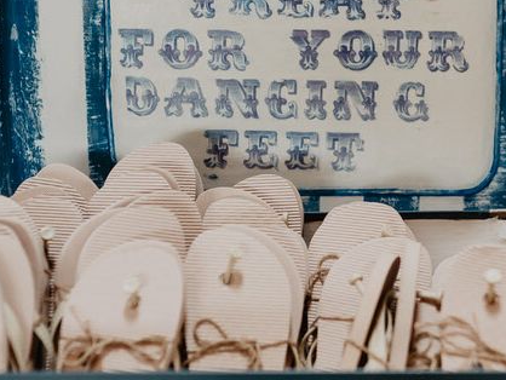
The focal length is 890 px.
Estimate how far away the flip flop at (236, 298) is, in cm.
81.6
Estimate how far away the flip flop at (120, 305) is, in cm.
77.4
